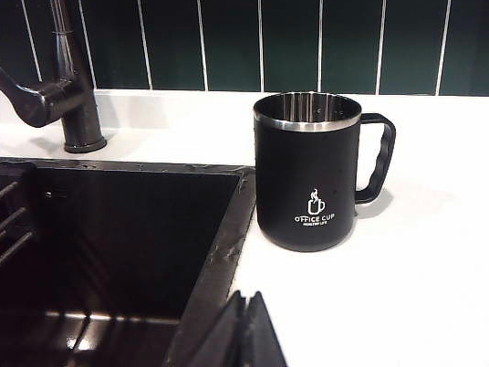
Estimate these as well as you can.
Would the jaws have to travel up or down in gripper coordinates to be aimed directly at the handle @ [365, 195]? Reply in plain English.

To aim directly at the handle @ [365, 195], the end effector must shift, in its own frame, down.

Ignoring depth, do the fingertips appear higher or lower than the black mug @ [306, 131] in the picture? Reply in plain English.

In the picture, the fingertips appear lower than the black mug @ [306, 131].

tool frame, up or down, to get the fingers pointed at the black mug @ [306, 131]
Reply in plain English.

In the gripper frame, pointing straight at the black mug @ [306, 131] requires the gripper to move down.

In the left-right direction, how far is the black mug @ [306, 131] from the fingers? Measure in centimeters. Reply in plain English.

The left/right gap between the gripper fingers and the black mug @ [306, 131] measures 1.6 cm right.

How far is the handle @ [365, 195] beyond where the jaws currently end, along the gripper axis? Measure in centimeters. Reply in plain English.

Along where the gripper points, the separation between its tips and the handle @ [365, 195] is 22.2 cm.

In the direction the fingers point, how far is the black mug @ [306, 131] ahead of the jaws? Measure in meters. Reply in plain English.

The fingertips would come level with the black mug @ [306, 131] after a forward move of 0.188 m.

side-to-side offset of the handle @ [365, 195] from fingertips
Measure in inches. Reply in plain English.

The horizontal offset in the image from the tool tip to the handle @ [365, 195] is 2.7 in right.

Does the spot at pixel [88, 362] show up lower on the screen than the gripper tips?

Yes.

